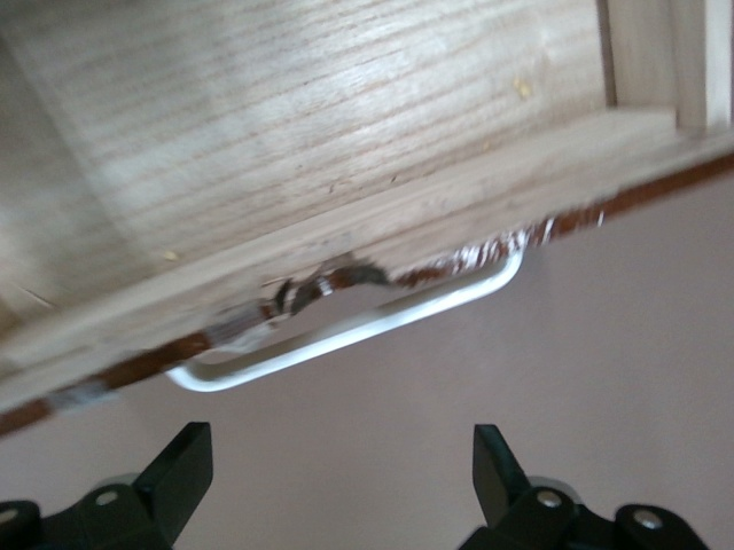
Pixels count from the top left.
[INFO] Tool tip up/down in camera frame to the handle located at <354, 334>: up
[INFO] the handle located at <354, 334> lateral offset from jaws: right 2 mm
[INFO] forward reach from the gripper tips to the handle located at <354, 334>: 66 mm
